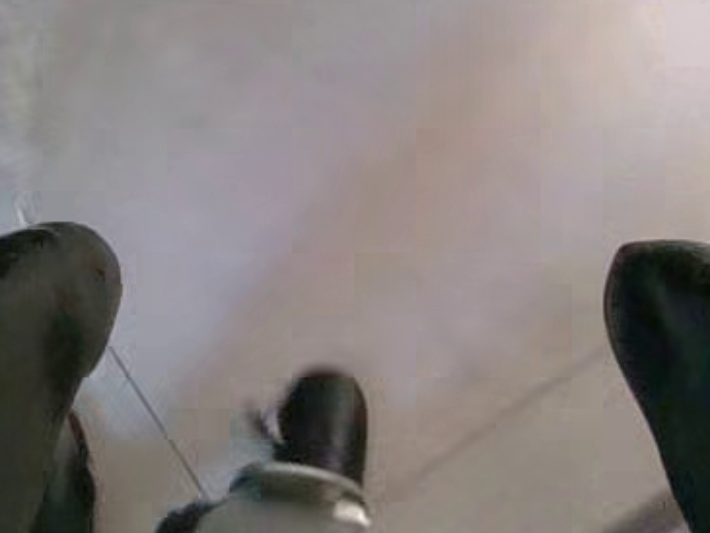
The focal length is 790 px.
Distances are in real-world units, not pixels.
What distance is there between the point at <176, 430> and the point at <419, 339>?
Roughly 215 millimetres in a straight line.
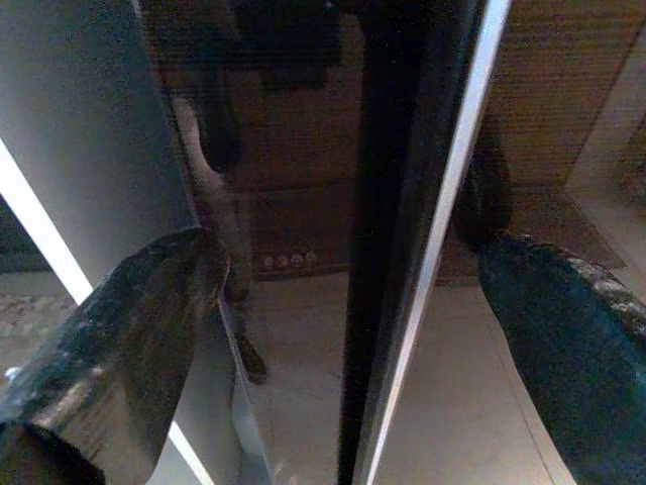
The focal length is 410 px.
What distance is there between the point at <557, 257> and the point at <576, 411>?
Roughly 26 millimetres in a straight line.
